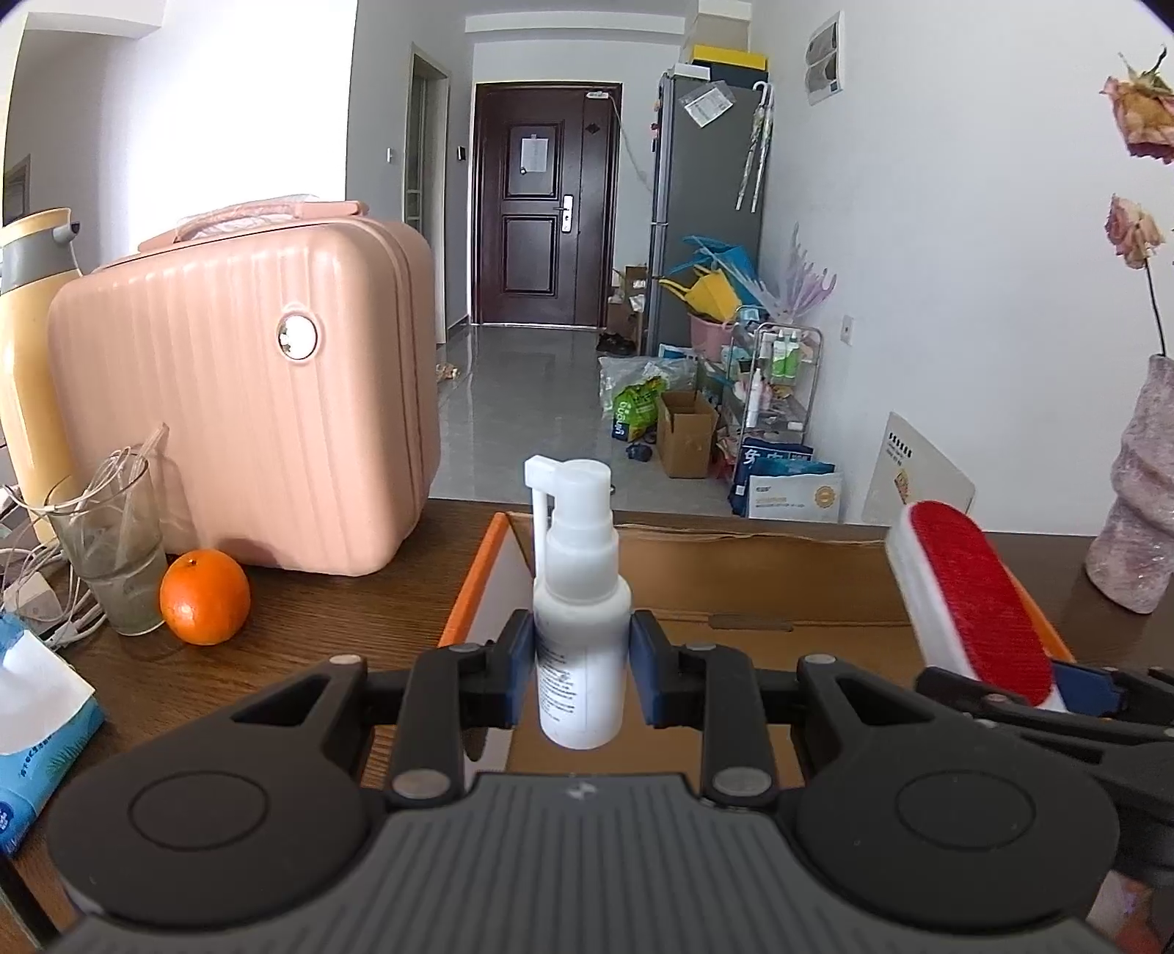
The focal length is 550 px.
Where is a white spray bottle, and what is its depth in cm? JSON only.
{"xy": [580, 617], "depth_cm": 12.8}
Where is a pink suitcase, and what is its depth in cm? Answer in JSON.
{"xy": [243, 397], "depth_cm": 27.8}
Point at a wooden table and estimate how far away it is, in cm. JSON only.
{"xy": [353, 610], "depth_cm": 33.4}
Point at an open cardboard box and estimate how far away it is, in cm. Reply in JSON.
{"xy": [771, 569], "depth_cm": 32.4}
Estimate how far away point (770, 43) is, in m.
2.034
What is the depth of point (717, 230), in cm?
253.8
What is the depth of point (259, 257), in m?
0.239
